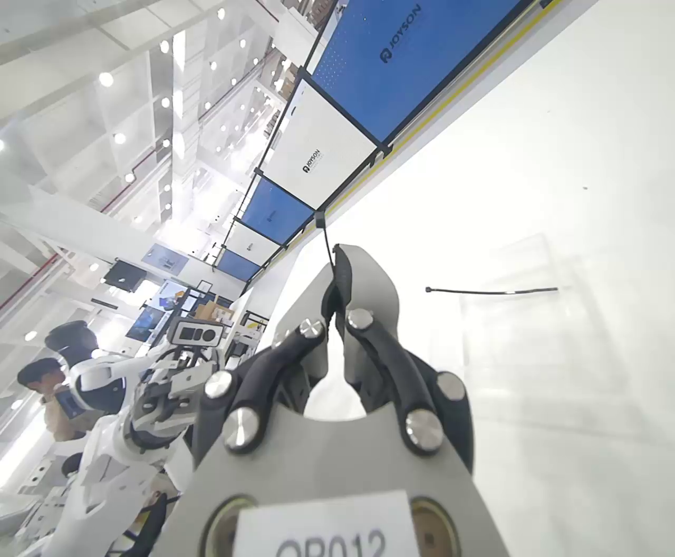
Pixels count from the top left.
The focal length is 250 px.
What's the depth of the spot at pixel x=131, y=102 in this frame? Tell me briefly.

Estimated at 5.40 m.

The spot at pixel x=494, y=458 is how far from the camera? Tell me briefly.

Somewhere near 0.16 m.

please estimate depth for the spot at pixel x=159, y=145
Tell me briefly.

Around 6.18 m.

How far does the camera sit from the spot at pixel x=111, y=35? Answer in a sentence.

The depth is 4.76 m.

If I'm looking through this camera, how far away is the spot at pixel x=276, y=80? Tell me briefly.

6.36 m.

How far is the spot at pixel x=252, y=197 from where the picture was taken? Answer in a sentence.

It's 3.53 m away.

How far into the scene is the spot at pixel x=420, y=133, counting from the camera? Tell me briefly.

Roughly 2.06 m.

